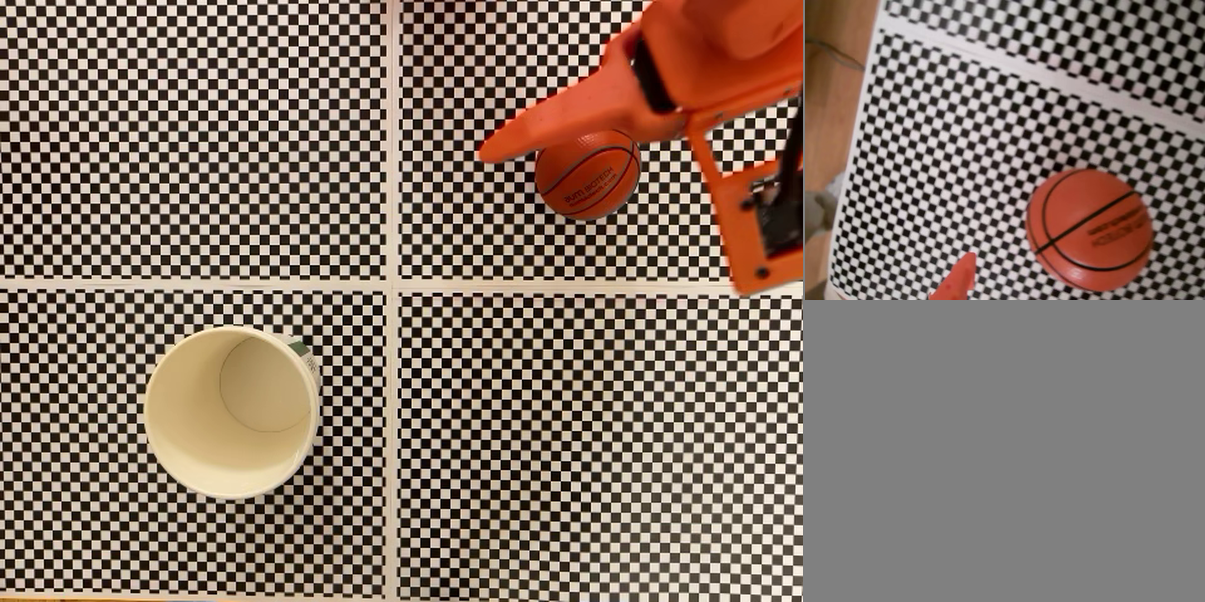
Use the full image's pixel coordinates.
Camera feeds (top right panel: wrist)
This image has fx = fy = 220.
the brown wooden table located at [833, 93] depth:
0.623 m.
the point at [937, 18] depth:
0.128 m.
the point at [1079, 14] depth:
0.121 m.
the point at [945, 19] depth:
0.128 m.
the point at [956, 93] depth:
0.136 m.
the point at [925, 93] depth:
0.137 m.
